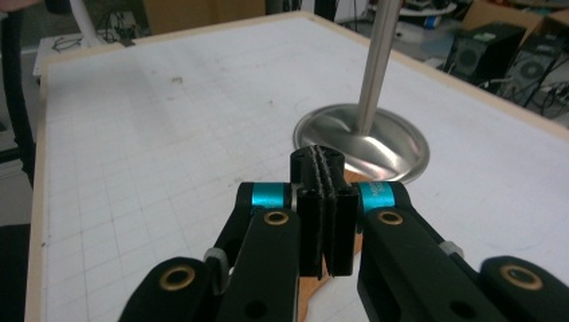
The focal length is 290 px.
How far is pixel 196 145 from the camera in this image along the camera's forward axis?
321 mm

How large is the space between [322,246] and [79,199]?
0.891 feet

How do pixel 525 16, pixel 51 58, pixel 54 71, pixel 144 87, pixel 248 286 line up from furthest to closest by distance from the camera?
pixel 525 16 > pixel 51 58 > pixel 54 71 > pixel 144 87 > pixel 248 286

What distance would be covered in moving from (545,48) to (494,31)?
23.2 cm

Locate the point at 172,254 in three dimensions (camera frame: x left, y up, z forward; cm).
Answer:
(8.5, -7.2, 22.2)

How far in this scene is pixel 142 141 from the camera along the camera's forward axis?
1.071ft

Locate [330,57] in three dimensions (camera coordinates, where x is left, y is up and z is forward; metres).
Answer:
(-0.081, 0.180, 0.507)

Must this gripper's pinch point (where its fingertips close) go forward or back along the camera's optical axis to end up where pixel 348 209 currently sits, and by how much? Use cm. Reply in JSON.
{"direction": "back", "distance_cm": 4.0}

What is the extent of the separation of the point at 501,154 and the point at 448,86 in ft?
0.51

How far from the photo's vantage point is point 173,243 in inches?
9.03

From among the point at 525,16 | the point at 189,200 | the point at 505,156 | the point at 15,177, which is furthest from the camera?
the point at 525,16

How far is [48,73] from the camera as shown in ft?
1.52

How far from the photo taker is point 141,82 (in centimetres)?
43.4

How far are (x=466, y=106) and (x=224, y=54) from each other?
1.275 ft

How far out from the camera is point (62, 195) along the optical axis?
26.7cm

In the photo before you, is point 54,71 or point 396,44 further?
point 396,44

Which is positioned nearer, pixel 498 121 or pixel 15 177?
pixel 498 121

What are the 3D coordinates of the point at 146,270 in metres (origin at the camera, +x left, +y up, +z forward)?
(0.101, -0.081, 0.213)

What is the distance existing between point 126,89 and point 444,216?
0.43m

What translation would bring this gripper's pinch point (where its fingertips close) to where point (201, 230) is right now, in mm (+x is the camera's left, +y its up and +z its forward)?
(76, -50, 126)

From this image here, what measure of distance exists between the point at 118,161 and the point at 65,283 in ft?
0.43

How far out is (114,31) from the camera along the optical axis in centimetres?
210.0

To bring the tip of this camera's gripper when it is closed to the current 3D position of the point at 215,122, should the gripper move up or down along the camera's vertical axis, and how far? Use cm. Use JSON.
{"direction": "up", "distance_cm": 5.3}

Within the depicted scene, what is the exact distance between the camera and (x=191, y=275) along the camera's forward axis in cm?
5.2

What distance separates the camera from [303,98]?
1.304ft

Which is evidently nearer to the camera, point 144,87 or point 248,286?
point 248,286

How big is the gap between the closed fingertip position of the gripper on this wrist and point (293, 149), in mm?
204
